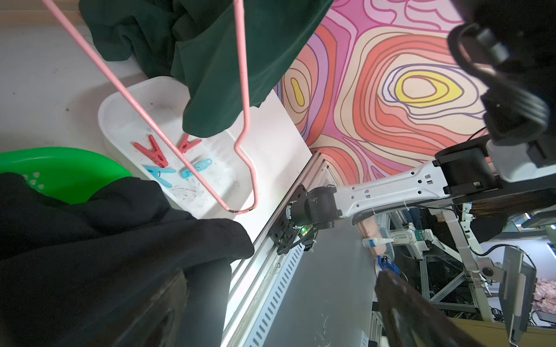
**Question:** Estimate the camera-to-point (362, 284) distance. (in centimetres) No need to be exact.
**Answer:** 68 cm

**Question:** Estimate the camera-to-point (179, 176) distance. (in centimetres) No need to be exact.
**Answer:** 35 cm

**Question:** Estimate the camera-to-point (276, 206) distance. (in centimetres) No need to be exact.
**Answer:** 51 cm

